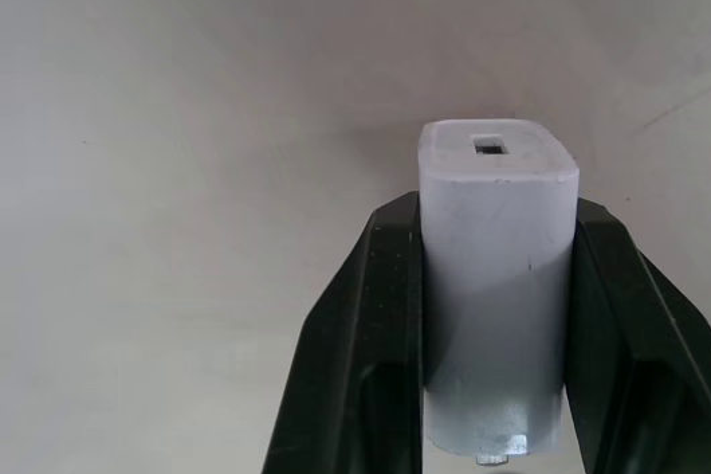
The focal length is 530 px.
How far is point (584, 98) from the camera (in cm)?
11.0
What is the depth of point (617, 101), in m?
0.110
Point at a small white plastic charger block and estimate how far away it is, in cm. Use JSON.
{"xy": [499, 180], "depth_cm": 6.9}
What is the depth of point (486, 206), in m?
0.070
